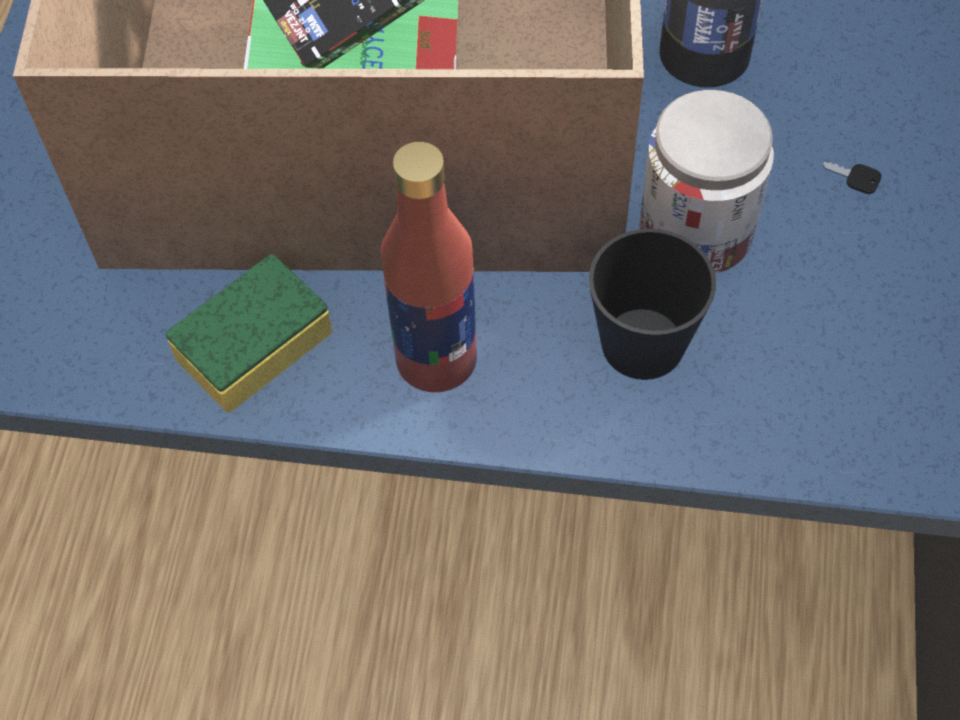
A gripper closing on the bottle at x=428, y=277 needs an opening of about 0.058 metres.
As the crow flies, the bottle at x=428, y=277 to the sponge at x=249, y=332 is 0.174 metres.
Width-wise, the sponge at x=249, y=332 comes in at 0.073 metres.
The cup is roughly 0.085 metres across.
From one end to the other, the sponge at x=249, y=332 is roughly 0.105 metres.
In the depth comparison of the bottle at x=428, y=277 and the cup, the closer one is the bottle.
